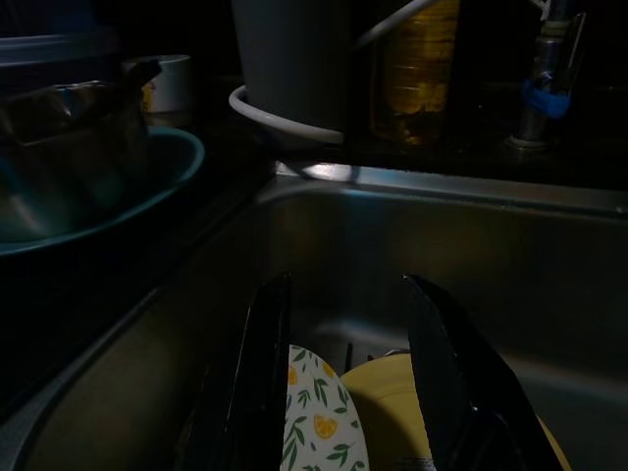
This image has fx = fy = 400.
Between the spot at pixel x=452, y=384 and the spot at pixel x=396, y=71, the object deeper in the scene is the spot at pixel x=396, y=71.
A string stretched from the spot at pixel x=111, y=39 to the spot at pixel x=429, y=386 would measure 53.3 centimeters.
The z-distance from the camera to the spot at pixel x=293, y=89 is 38.4 centimeters.
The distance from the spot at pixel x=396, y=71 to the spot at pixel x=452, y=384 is 38.9 centimeters.
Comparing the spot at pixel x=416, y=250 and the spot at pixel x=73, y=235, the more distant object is the spot at pixel x=416, y=250.
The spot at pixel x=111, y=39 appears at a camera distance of 46.9 centimeters.
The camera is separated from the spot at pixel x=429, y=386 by 8.5 centimeters.
